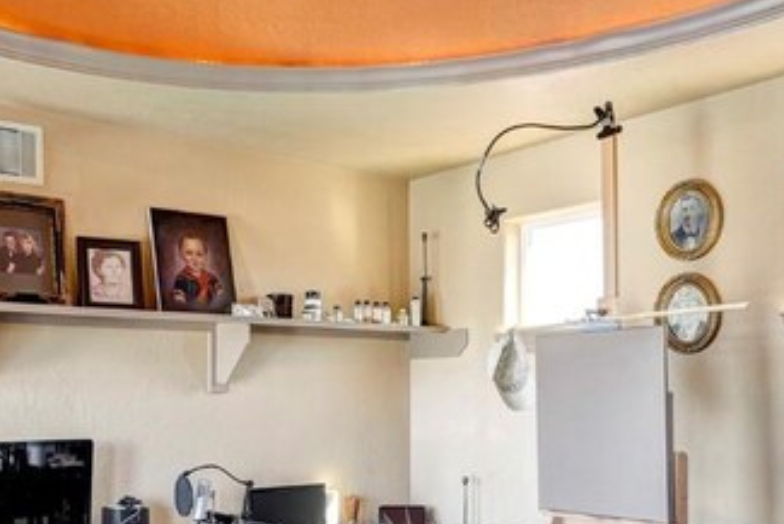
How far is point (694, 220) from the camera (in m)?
4.07
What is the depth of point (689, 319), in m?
4.06
